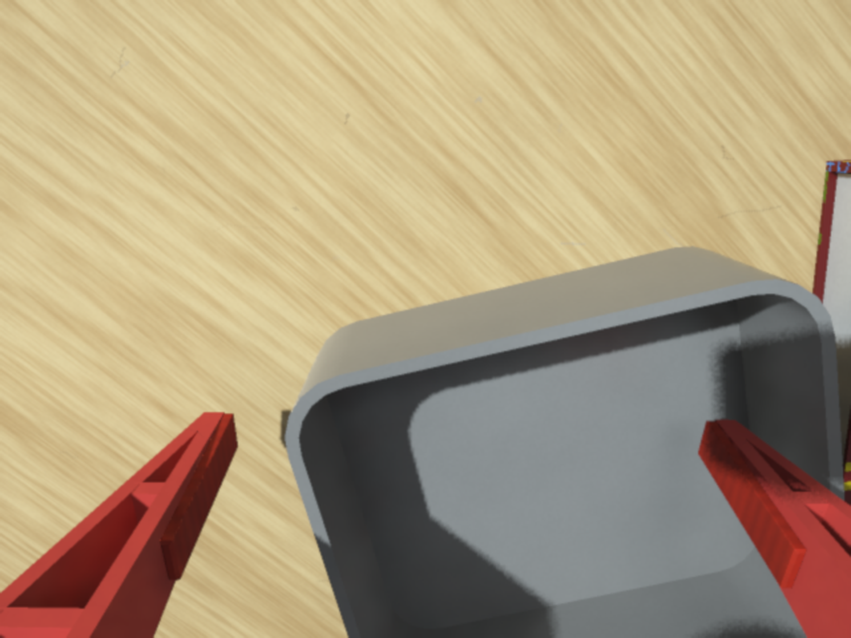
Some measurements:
(1) Give me the range from the camera to the tray @ column 563, row 452. Use centimeters. Answer in a sentence.
Solution: That's 14.4 centimeters.
(2) Would you say the surface at column 342, row 431 is less than 2 centimeters from the gripper's fingertips? Reply YES or NO.
Solution: NO
(3) Say whether the arm needs to shift left or right to align with the tray @ column 563, row 452. Tell me briefly.
Solution: My answer: right.
(4) Sideways, where's the surface at column 482, row 303 compared to the fingertips? Use centimeters. Tell me briefly.
Solution: Should be 0.3 centimeters right.
(5) If the hand keeps moving straight where it points, how far until the fingertips are level with the surface at column 426, row 492? Use centimeters. Tell me briefly.
Solution: Around 1.0 centimeters to go.
